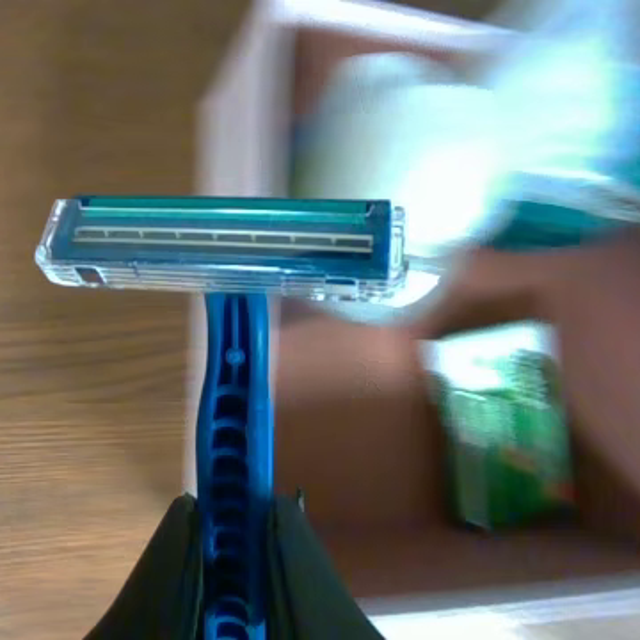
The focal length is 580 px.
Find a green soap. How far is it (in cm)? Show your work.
Pixel: (493, 365)
Edge pixels: (486, 330), (521, 524)
Size in pixels = √((521 − 486)² + (524 − 330)²) = 197 px
Physical size ≈ 9.4 cm
Depth = focal length × physical size / size in pixels = 580 × 9.4 / 197 = 27.7 cm
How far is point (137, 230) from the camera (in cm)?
8.4
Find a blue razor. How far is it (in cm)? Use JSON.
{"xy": [235, 249], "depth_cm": 8.1}
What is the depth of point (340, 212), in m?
0.08
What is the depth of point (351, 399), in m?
0.27
